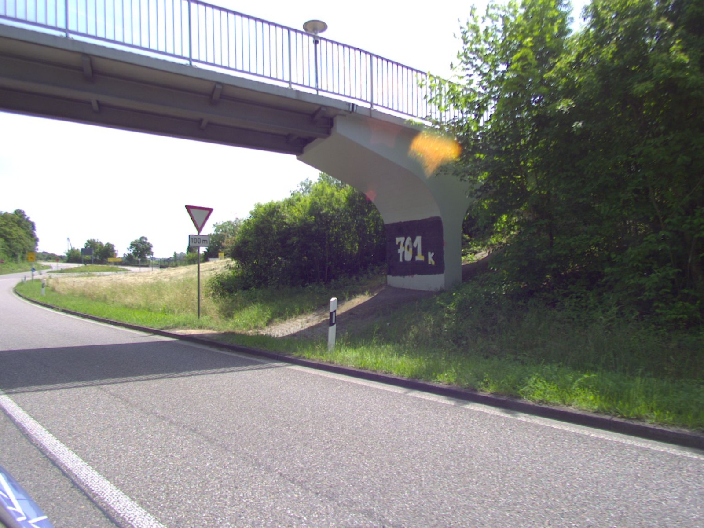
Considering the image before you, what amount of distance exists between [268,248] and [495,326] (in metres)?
9.17

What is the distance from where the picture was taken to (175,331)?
10.9 metres

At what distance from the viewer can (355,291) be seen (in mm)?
13987

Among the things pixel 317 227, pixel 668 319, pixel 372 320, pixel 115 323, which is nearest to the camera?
pixel 668 319

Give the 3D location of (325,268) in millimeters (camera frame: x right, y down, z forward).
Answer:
(-965, 166, 15791)

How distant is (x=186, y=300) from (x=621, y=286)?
1355cm

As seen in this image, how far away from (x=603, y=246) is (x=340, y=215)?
8.23 m

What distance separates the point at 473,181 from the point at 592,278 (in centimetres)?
315

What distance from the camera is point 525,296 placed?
956cm

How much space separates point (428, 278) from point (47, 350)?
8864 mm

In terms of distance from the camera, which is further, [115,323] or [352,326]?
[115,323]

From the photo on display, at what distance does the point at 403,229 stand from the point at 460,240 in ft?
6.39

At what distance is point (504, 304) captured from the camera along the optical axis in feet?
30.1

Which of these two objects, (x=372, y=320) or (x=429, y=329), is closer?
(x=429, y=329)

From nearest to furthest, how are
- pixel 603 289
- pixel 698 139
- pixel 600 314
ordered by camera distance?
pixel 698 139 → pixel 600 314 → pixel 603 289

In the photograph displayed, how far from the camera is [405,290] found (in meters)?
12.9

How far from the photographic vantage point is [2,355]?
8.02m

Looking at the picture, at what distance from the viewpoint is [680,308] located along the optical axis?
23.3ft

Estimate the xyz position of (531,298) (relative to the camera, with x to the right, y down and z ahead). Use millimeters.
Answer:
(3767, 710, 9215)

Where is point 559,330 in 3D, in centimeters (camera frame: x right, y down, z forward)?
(352, 110, 747)

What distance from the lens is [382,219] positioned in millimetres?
15873

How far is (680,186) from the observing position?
23.5ft

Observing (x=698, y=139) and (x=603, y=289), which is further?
(x=603, y=289)
